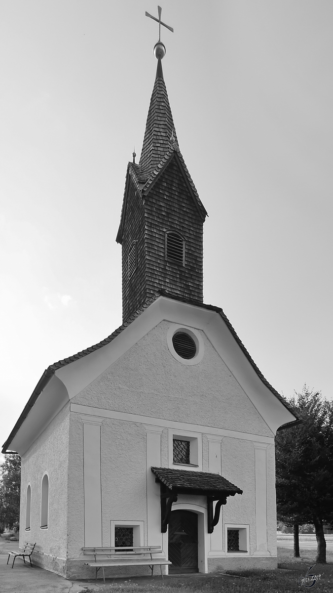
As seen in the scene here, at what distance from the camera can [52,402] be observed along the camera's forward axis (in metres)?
15.1

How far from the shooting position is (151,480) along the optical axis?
1426 cm

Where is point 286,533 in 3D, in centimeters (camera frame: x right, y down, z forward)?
(1562, 3089, 7081)

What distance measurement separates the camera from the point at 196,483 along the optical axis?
1415 cm

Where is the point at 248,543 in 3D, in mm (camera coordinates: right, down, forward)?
(2353, 7081, 15617)

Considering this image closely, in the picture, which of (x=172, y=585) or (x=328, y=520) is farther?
(x=328, y=520)

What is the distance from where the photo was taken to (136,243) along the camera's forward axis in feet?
61.1

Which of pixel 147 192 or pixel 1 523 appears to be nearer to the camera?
pixel 147 192

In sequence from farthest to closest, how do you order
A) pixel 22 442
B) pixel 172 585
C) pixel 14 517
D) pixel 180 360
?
pixel 14 517 > pixel 22 442 > pixel 180 360 > pixel 172 585

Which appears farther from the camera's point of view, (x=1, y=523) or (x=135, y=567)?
(x=1, y=523)

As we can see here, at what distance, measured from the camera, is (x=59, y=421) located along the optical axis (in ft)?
48.3

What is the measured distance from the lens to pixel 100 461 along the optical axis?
13641 millimetres

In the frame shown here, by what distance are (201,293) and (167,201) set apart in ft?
11.2

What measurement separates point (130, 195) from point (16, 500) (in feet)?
112

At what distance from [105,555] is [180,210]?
36.8ft

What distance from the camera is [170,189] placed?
19.1 m

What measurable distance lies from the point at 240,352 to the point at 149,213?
5472 mm

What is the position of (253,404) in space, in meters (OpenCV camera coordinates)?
(2.77, 3.42, 17.25)

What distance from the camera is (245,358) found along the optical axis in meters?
17.1

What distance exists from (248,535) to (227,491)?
2332mm

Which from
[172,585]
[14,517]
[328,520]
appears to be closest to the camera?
[172,585]

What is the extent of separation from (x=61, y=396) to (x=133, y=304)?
15.3ft

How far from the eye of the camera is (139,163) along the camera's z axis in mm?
20953
